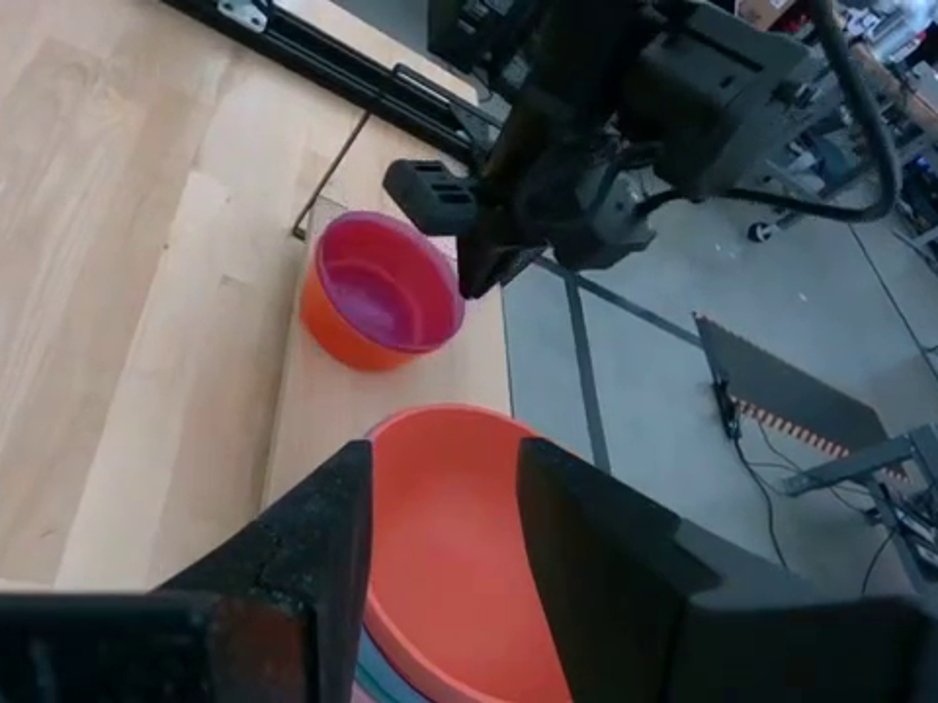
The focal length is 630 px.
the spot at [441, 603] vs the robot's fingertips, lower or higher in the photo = Lower.
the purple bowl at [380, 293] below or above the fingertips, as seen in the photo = Above.
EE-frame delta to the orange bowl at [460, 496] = 3.1 centimetres to the right, then 13.4 centimetres down, then 19.6 centimetres forward.
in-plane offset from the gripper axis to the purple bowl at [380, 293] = 1.3 centimetres to the left, then 7.3 centimetres down.
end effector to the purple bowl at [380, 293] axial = 39.0 centimetres.
